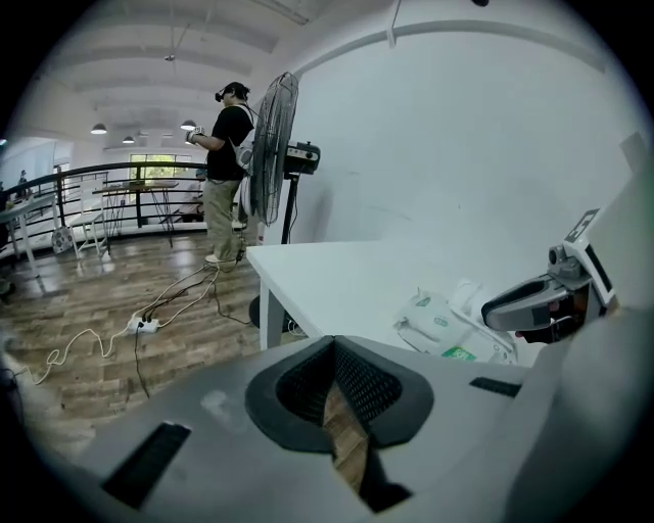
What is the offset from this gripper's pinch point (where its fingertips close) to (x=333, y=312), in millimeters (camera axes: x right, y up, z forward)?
(-3, -12, 82)

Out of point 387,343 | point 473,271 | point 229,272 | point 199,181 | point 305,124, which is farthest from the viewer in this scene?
point 199,181

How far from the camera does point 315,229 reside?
101.2cm

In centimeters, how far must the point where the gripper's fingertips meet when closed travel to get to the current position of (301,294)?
10.7

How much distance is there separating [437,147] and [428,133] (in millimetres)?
83

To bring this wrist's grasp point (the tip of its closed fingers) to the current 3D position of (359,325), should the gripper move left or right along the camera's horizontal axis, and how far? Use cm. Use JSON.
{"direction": "right", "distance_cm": 2.8}

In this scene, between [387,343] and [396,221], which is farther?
[396,221]

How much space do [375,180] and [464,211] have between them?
417 millimetres

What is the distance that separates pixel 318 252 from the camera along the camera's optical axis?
1.172ft

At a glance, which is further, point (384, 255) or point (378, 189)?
point (378, 189)

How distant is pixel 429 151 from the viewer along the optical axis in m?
0.49

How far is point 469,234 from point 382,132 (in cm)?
61.6

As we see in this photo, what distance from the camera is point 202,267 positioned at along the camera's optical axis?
50.24 inches

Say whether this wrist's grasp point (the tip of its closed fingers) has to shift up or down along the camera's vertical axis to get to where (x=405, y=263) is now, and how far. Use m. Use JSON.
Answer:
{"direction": "up", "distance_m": 0.048}

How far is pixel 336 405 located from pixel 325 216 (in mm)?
1021

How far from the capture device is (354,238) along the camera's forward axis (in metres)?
0.81

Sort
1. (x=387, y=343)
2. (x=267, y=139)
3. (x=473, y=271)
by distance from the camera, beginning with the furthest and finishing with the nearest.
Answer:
(x=267, y=139) → (x=473, y=271) → (x=387, y=343)

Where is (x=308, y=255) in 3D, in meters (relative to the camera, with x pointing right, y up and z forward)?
(-0.046, 0.012, 0.326)

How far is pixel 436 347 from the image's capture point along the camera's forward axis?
135 millimetres

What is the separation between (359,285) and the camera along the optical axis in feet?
0.88

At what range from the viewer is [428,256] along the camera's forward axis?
0.57 metres

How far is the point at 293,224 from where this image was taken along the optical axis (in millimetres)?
1177

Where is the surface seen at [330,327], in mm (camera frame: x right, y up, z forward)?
(1, -75, 168)

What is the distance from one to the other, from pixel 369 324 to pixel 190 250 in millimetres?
2100

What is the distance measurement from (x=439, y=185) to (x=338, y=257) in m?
0.52

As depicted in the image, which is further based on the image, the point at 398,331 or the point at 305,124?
the point at 305,124

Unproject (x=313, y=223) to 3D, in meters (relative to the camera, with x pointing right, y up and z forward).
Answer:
(-0.112, 0.258, 1.018)
